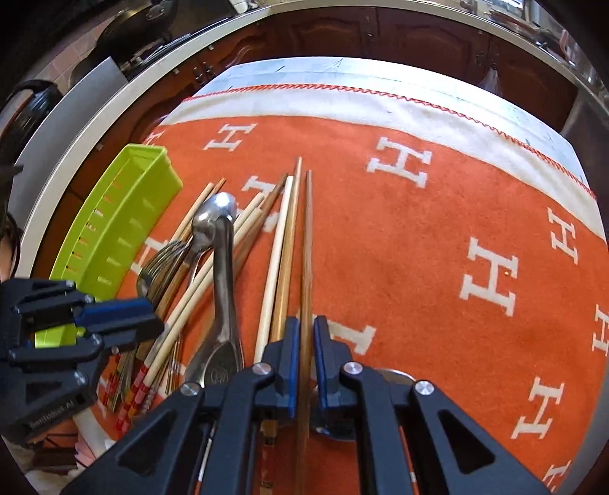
### Tell me the distance from the viewpoint to the brown chopstick @ <306, 243>. Roughly is fine. Say it as you would aloud.
Fifteen centimetres.

### The cloth @ <437, 236> from the brown chopstick @ <306, 243>, distance? Roughly is fine. Say it as you would aloud.
Nine centimetres.

### Estimate the distance from the camera to the spot at pixel <201, 343>. Roughly is fine. Say it as you would aloud.
Thirteen centimetres.

### Estimate the real-world distance between the spot at pixel <201, 343> and the spot at pixel <166, 171>. Roughly is fine. Say it as you would aloud.
Fifteen centimetres.

### How far is the cloth @ <437, 236> from me, looking through this camera? Roughly is fine. Say it as you would aloud.
Thirteen centimetres.

